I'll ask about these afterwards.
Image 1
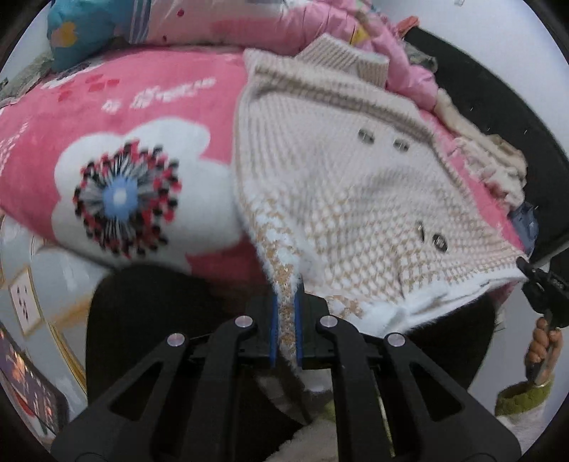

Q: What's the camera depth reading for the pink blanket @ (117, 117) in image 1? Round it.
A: Roughly 19 cm
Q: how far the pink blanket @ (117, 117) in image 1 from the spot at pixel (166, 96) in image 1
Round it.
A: Roughly 8 cm
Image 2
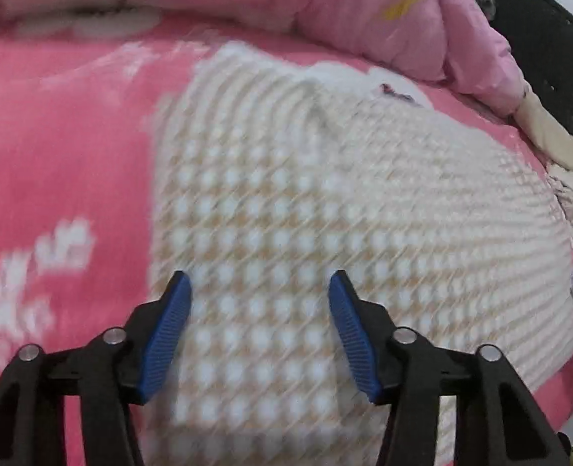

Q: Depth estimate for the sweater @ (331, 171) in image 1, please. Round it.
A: Roughly 22 cm
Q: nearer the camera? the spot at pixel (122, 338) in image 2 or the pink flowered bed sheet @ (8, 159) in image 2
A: The spot at pixel (122, 338) in image 2
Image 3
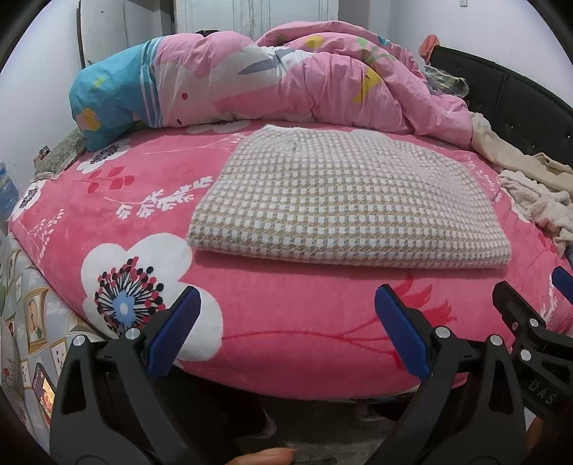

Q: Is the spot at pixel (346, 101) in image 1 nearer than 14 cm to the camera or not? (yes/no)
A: No
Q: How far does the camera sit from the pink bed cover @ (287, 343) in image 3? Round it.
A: Roughly 19 cm
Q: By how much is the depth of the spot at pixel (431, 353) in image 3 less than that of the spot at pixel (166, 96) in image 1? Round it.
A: 18 cm
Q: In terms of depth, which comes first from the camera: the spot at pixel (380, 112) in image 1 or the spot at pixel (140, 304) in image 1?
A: The spot at pixel (140, 304) in image 1
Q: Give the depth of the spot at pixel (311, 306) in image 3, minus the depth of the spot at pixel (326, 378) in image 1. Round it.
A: 12 cm
